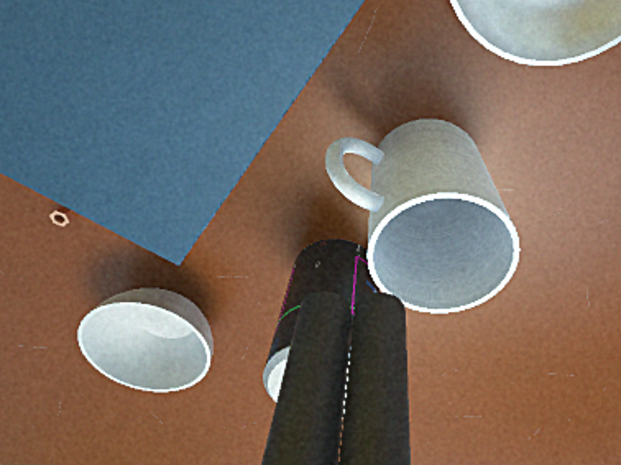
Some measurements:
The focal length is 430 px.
Query: What's the as-the-crow-flies distance from the mug at [434, 234] to the nut at [63, 219]?
Result: approx. 295 mm
Query: Compare the depth of the mug at [434, 234] and the nut at [63, 219]; which is closer to the camera?
Result: the mug
Query: point [357, 171] vs point [554, 32], which is further away
Result: point [357, 171]
Query: In this image, which is closer: point [255, 76] or point [319, 220]?
Result: point [255, 76]
